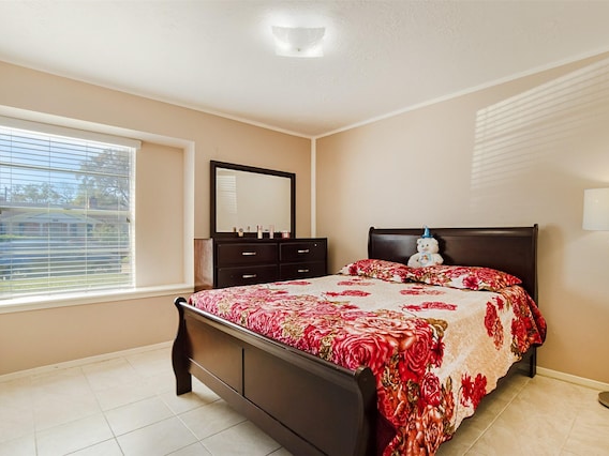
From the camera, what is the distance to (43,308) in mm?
2951

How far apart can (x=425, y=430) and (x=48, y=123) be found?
372cm

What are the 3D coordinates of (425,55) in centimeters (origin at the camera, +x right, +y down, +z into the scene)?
(92, -131, 261)

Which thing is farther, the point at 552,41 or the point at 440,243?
the point at 440,243

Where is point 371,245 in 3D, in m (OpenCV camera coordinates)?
(0.78, 0.20, 3.98)

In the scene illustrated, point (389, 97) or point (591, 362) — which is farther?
point (389, 97)

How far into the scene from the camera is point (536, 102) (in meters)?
2.86

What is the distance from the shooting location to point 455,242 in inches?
128

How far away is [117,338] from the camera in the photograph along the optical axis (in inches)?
130

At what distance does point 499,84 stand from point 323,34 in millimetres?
1764

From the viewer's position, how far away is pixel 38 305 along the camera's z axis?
9.55 ft

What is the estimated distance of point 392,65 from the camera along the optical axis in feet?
9.15

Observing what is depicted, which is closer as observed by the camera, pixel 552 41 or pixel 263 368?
pixel 263 368

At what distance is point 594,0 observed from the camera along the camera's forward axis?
2.00 m

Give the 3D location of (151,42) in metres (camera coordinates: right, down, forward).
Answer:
(-1.07, -1.31, 2.44)

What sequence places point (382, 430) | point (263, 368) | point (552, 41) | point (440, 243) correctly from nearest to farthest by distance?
point (382, 430) < point (263, 368) < point (552, 41) < point (440, 243)

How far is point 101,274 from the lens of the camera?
3.46 m

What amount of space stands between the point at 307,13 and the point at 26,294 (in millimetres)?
3260

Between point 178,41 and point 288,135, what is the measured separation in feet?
7.47

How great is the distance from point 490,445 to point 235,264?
8.32ft

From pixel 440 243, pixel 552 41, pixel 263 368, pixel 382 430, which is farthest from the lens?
pixel 440 243

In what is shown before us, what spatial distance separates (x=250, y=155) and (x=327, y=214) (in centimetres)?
128

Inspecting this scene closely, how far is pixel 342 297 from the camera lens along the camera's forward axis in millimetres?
2426
